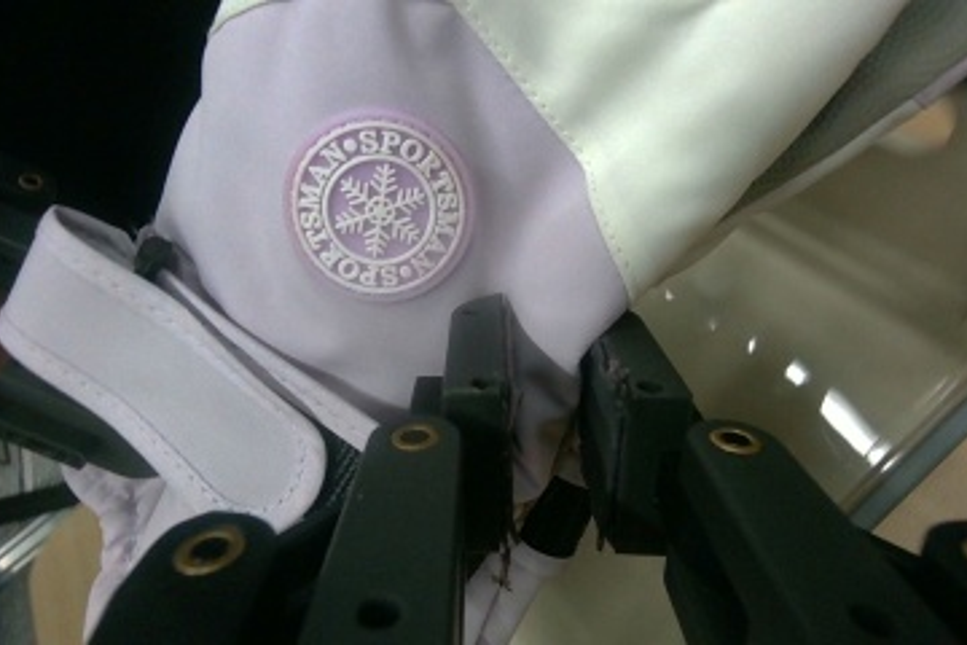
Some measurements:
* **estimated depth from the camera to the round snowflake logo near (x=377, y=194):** 9.4 cm.
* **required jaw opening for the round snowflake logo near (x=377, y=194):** 2.9 cm.
